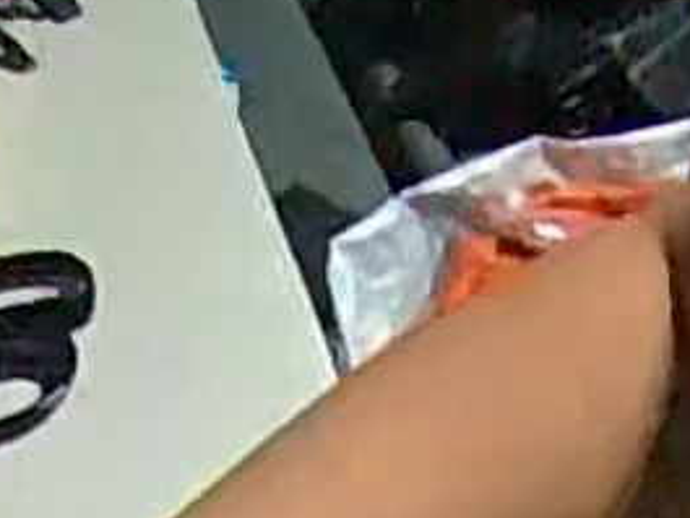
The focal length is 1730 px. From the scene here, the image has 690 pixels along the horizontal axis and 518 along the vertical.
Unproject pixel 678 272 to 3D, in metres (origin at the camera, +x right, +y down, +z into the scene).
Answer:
(0.080, 0.003, 0.422)

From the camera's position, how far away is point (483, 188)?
103.3cm

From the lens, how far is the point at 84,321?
58.8 cm

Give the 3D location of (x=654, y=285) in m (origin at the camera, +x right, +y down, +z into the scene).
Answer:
(0.073, 0.006, 0.415)

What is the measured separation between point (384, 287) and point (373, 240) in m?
0.036

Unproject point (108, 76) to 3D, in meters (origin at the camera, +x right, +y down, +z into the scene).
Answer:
(-0.102, -0.079, 0.740)

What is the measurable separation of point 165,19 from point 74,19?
4.0cm

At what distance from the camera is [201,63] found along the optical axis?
2.420 ft

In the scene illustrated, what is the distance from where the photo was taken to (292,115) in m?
1.131

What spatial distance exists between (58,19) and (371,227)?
29.5cm

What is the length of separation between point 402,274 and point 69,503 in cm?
46.9

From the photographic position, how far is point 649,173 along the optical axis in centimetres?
105.9

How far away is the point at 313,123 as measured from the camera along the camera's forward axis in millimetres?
1150

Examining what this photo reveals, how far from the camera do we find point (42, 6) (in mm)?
753

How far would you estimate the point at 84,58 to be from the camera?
731 millimetres

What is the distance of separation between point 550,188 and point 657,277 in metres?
0.628

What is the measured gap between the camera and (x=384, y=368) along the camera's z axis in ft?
1.336

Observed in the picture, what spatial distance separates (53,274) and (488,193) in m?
0.471
